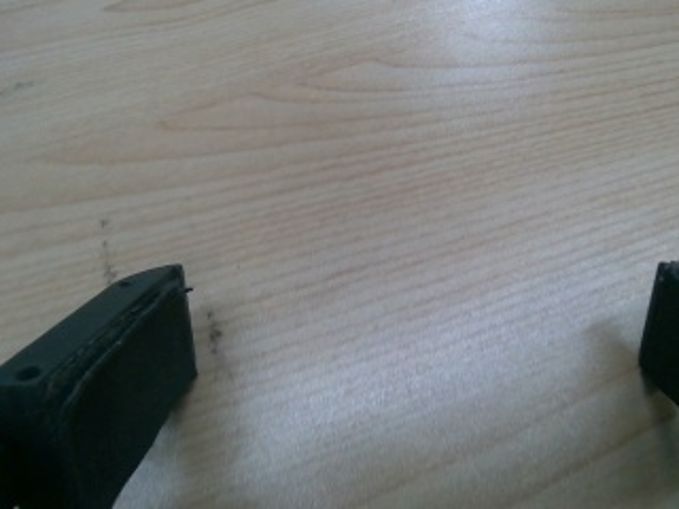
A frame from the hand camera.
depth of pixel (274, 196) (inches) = 4.6
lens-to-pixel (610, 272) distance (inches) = 4.0
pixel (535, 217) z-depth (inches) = 4.3
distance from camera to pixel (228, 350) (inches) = 3.9
